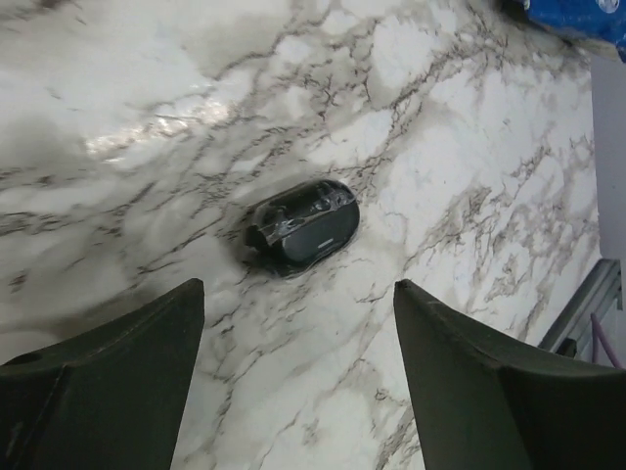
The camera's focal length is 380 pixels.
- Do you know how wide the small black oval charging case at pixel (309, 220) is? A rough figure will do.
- 4 cm
